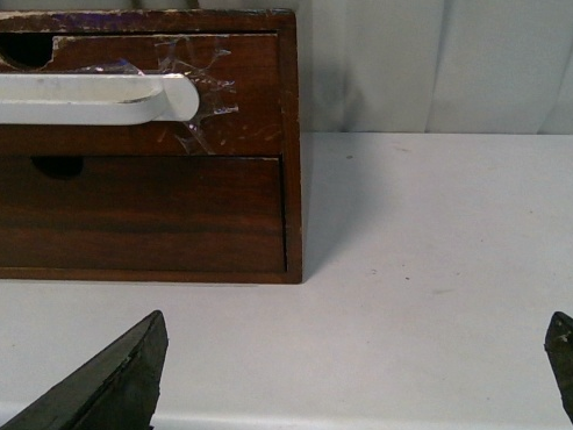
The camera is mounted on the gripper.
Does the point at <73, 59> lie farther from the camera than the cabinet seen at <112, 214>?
nope
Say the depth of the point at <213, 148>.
321mm
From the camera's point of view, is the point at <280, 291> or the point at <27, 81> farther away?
the point at <280, 291>
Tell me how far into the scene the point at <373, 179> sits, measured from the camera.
547mm
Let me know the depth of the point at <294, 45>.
284mm
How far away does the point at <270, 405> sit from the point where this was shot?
288mm
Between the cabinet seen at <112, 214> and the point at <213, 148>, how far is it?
101mm
